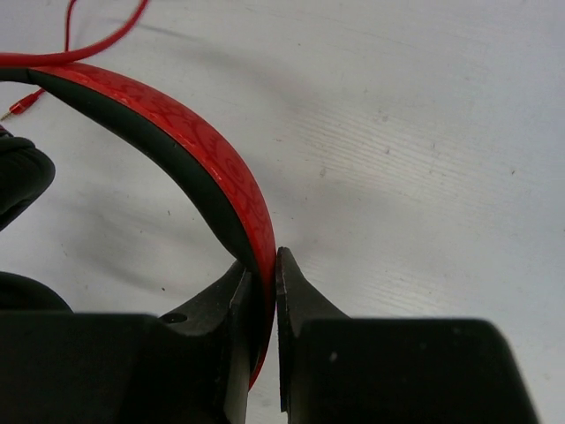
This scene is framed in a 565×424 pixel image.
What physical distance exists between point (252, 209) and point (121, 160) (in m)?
0.207

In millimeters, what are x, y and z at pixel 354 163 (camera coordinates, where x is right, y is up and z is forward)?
(50, 38, 244)

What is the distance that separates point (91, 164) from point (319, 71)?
0.195 metres

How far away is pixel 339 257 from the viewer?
25.2 centimetres

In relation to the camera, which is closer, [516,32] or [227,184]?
[227,184]

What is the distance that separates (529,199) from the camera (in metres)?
0.226

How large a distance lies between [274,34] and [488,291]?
0.767ft

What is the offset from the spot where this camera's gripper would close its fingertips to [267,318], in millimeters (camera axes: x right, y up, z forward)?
(1, -19, -29)

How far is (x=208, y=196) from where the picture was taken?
0.104 m

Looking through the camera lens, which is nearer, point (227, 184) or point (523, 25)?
point (227, 184)

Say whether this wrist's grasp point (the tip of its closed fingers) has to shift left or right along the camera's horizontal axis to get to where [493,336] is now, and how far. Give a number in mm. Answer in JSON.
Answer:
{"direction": "right", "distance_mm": 27}

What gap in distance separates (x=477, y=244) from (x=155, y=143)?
22.0cm

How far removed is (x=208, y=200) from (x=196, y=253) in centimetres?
17.5

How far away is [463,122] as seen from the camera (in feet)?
0.751

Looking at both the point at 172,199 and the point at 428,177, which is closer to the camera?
the point at 428,177

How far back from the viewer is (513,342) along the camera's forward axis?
0.033 meters

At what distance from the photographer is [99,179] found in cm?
27.9

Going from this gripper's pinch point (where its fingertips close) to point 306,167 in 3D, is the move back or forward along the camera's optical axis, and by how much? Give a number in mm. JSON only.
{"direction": "forward", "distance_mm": 100}

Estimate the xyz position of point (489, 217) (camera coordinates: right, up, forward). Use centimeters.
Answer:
(14.0, 0.0, 23.2)

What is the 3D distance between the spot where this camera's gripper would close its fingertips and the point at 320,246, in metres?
0.109

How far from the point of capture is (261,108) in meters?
0.251

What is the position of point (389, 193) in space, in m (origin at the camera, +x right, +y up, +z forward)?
(0.075, 0.016, 0.242)

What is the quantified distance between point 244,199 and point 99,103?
5.0 cm

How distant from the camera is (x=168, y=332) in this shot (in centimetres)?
3.8

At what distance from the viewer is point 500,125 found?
225 mm
